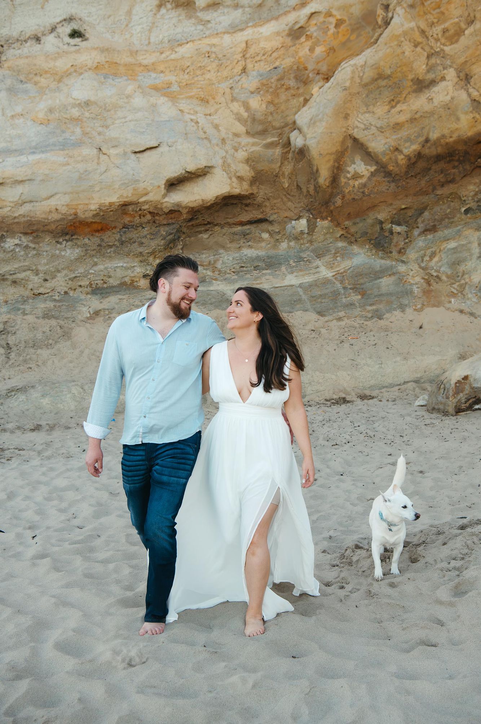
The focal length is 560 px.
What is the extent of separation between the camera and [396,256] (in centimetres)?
1073

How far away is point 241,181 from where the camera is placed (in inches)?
417

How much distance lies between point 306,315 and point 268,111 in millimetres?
3873

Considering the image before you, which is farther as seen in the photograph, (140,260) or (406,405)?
(140,260)

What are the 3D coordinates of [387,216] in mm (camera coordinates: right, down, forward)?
(2792, -2782, 10719)

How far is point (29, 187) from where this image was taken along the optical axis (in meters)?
10.1

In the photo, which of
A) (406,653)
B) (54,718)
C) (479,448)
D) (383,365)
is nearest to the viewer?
(54,718)

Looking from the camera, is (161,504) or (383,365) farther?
(383,365)

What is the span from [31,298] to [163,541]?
28.4 ft

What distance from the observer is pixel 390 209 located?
10695mm

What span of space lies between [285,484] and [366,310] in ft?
26.0

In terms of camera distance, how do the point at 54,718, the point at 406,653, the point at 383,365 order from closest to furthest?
the point at 54,718
the point at 406,653
the point at 383,365

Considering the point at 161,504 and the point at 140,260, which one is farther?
the point at 140,260

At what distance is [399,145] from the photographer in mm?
9961

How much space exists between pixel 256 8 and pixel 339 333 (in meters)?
6.19

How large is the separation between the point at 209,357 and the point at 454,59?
8.58 m

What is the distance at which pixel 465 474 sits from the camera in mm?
5867

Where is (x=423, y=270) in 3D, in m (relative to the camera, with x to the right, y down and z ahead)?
(3.44, -1.71, 10.58)

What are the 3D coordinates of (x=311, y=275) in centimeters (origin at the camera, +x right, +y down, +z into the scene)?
(136, -165, 1074)

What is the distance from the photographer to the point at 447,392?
8.11 m

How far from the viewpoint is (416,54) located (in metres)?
9.34

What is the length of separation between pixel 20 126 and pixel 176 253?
3.61 metres

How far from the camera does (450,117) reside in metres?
9.67
